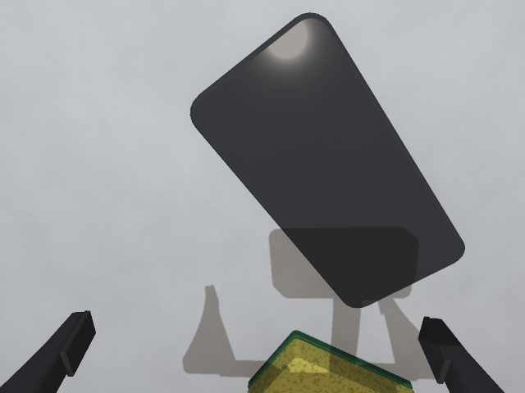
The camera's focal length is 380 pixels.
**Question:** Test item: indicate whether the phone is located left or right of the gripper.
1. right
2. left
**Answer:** 1

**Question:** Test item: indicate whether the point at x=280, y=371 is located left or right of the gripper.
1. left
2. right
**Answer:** 2

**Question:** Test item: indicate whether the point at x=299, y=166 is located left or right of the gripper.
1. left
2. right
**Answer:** 2

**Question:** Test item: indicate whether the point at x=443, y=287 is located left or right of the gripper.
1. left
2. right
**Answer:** 2

